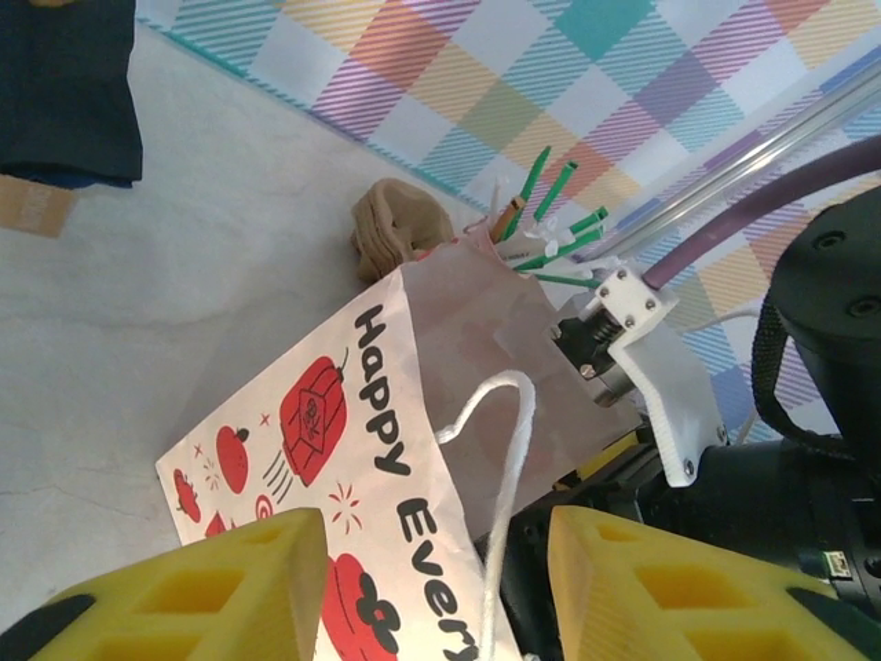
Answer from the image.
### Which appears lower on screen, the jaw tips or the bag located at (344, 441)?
The jaw tips

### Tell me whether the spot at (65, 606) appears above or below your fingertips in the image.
Below

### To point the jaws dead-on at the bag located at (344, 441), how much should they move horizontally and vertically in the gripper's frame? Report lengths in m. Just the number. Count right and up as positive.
[-0.036, -0.065]

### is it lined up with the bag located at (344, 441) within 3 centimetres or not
No

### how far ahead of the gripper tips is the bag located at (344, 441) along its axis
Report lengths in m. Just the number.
0.112

